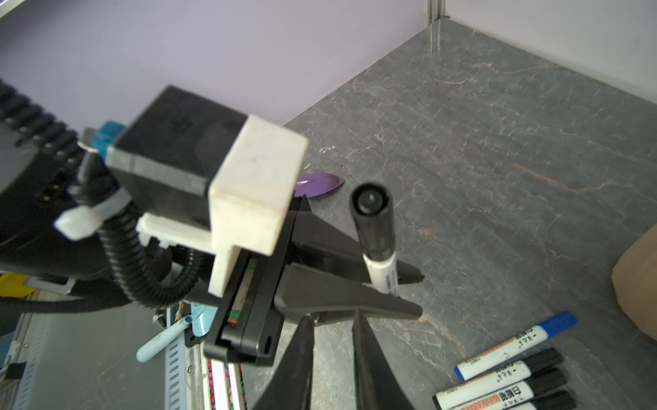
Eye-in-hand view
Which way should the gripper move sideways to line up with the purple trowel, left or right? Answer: Left.
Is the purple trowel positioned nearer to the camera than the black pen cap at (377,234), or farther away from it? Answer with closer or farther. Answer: Farther.
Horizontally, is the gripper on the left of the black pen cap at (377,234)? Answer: Yes.
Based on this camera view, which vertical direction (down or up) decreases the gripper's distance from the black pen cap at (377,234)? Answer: Up.
